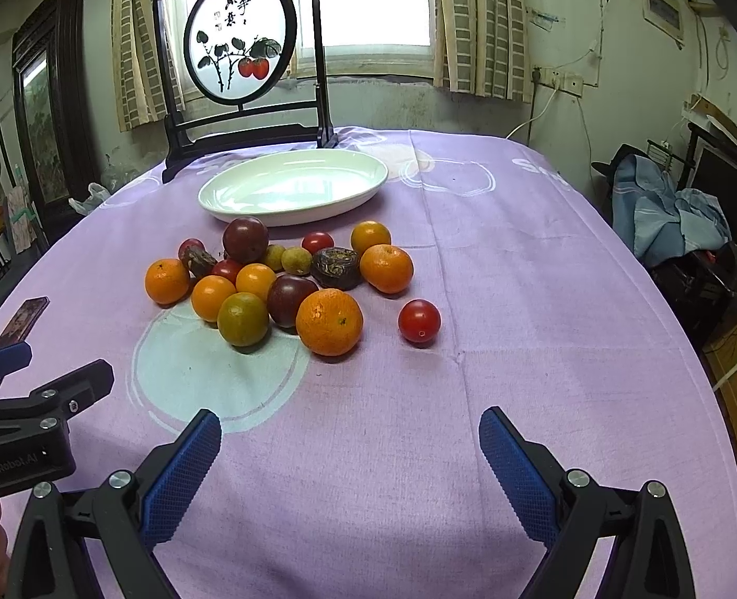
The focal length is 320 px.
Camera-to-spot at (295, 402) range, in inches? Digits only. 7.5
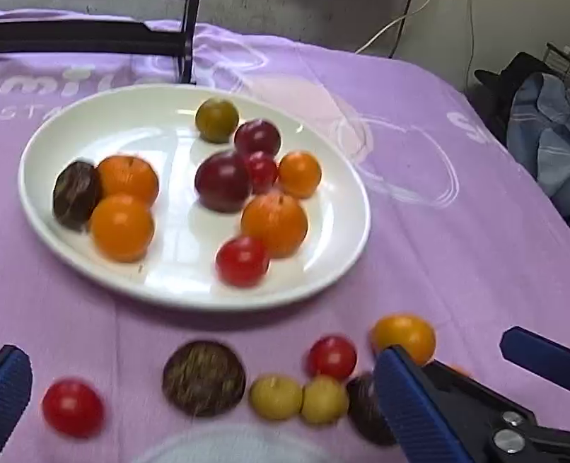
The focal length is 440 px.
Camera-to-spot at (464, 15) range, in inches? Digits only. 45.5
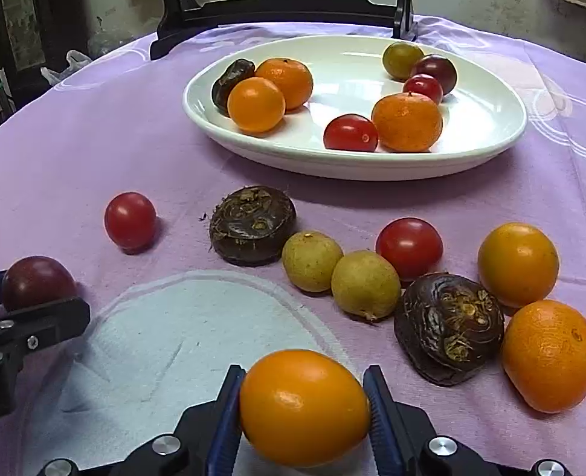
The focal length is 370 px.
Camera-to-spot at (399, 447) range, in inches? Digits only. 2.8
